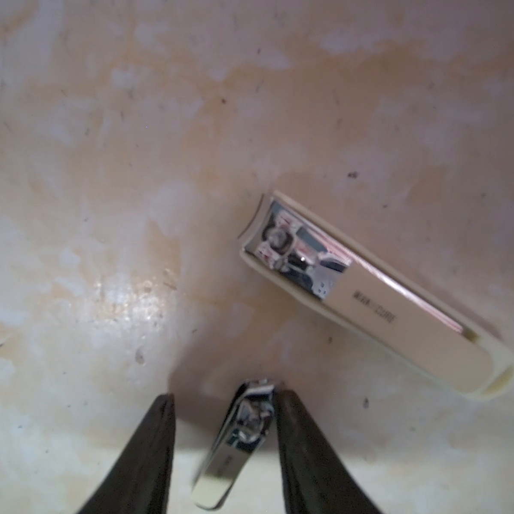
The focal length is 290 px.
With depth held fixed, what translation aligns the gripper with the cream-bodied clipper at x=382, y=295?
right by 4.1 cm / up by 4.7 cm

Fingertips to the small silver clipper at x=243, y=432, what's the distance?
0.8 cm

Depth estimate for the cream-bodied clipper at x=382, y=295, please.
7.4 cm

